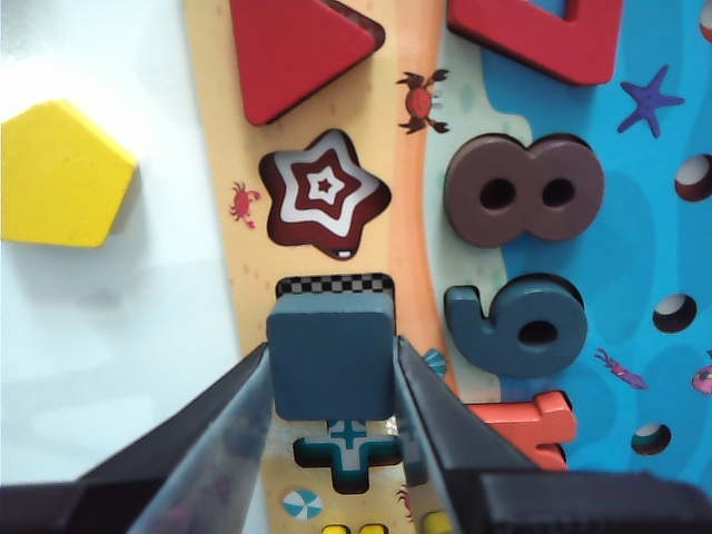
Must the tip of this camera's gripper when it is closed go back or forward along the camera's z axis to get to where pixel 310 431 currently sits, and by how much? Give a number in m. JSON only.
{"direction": "forward", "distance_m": 0.025}

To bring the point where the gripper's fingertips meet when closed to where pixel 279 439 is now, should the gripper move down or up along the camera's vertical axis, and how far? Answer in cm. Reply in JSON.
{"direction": "down", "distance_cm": 3.1}

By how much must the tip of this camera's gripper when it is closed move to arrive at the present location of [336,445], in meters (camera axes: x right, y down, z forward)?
(0.000, 0.034, 0.027)

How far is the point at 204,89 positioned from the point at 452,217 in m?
0.069

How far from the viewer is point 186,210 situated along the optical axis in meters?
0.136

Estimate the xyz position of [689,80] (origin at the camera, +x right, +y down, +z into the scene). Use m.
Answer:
(0.079, -0.045, 0.123)

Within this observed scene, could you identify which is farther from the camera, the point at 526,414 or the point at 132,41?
the point at 526,414

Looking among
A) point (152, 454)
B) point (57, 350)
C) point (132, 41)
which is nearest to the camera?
point (152, 454)

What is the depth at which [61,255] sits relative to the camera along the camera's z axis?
0.134m

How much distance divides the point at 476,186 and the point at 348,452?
95 mm

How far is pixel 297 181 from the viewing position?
135 mm

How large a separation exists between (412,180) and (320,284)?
0.038 metres

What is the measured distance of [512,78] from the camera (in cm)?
12.2

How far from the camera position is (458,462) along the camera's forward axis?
0.083 metres

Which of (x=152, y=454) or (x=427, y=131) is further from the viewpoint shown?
(x=427, y=131)

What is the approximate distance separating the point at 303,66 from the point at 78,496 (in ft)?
0.307

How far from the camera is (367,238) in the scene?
0.449 feet

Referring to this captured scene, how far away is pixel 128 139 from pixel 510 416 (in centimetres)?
13.0

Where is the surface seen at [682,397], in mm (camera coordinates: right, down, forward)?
(97, 40, 155)

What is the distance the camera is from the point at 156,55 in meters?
0.122

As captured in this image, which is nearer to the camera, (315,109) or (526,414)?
(315,109)

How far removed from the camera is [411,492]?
117 mm

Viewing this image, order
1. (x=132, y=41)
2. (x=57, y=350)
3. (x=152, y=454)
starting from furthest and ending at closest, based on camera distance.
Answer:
(x=57, y=350) → (x=132, y=41) → (x=152, y=454)

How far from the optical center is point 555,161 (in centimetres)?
12.2

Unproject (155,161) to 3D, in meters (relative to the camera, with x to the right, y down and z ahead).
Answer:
(-0.053, -0.027, 0.130)

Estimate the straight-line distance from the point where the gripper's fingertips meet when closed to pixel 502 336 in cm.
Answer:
4.7
